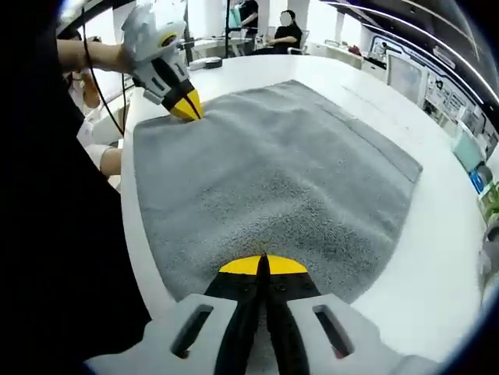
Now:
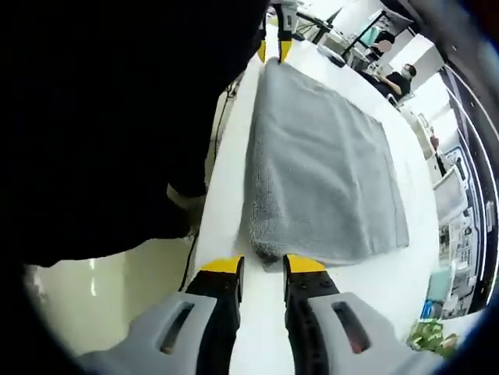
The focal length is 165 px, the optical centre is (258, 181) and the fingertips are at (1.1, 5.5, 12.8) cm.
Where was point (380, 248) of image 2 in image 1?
[398, 215]
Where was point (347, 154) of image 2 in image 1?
[270, 156]
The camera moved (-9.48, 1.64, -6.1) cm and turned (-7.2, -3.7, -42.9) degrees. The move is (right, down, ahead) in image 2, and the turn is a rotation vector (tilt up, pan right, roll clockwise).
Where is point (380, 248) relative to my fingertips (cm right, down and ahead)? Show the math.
Same point in image 1: (398, 215)
Lens distortion: too large to triangulate
Depth ≈ 20.1 cm
Right of the camera ≈ 19.9 cm
Down from the camera ≈ 10.9 cm
Offset = (right, down, depth) - fingertips = (19.9, 10.9, 20.1) - (1.1, 5.5, 12.8) = (18.8, 5.4, 7.3) cm
Would closing now pinch that exact spot? no
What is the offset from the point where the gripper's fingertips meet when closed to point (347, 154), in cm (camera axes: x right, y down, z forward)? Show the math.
Same point in image 1: (270, 156)
Lens distortion: too large to triangulate
Depth ≈ 23.6 cm
Right of the camera ≈ 14.2 cm
Down from the camera ≈ -4.4 cm
Offset = (right, down, depth) - fingertips = (14.2, -4.4, 23.6) - (1.1, 5.5, 12.8) = (13.1, -9.9, 10.8) cm
Would closing now pinch that exact spot? no
